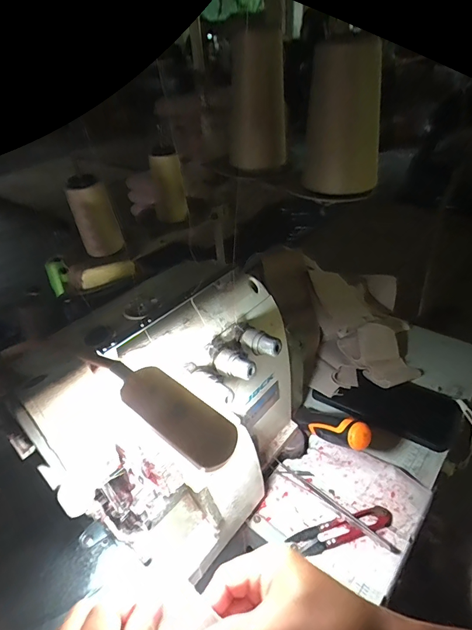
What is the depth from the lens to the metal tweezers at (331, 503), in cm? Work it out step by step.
Edge pixels: (277, 462), (400, 551)
Actual size parallel to the image plane ≈ 15.7 cm
Size in the image = √((400 - 277)² + (551 - 462)²) = 152 px
Focal length ≈ 390 px
Distance = focal length × actual size / size in the image = 390 × 15.7 / 152 = 40.3 cm
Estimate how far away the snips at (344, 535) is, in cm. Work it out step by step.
Edge pixels: (296, 548), (391, 513)
Actual size parallel to the image plane ≈ 10.0 cm
Size in the image = √((391 - 296)² + (548 - 513)²) = 101 px
Distance = focal length × actual size / size in the image = 390 × 10.0 / 101 = 38.6 cm
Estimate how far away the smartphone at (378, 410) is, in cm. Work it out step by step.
Edge pixels: (313, 389), (454, 443)
Actual size parallel to the image plane ≈ 19.5 cm
Size in the image = √((454 - 313)² + (443 - 389)²) = 151 px
Distance = focal length × actual size / size in the image = 390 × 19.5 / 151 = 50.4 cm
